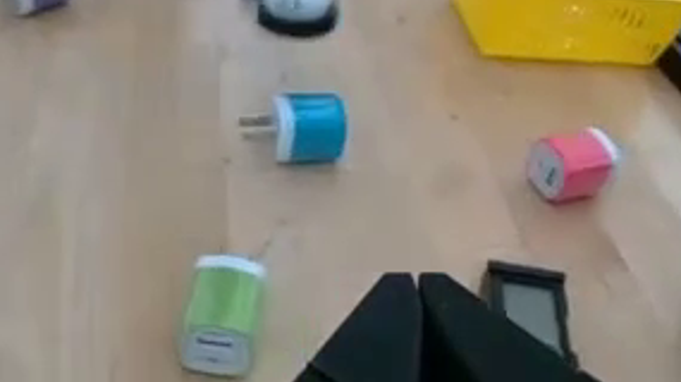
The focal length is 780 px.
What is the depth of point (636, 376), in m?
0.320
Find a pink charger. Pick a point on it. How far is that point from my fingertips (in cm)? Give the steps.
Where the fingertips would meet: at (413, 302), depth: about 10.9 cm
Pink charger: at (569, 168), depth: about 38.2 cm
Ahead = object depth - fingertip depth = 38.2 - 10.9 = 27.3 cm
Right of the fingertips: about 10.4 cm
Down from the fingertips: about -2.0 cm
Straight-line distance = sqrt(ahead^2 + right^2 + down^2) = sqrt(27.3^2 + 10.4^2 + (-2.0)^2) = 29.3 cm
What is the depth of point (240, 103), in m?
0.429
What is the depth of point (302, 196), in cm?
37.6
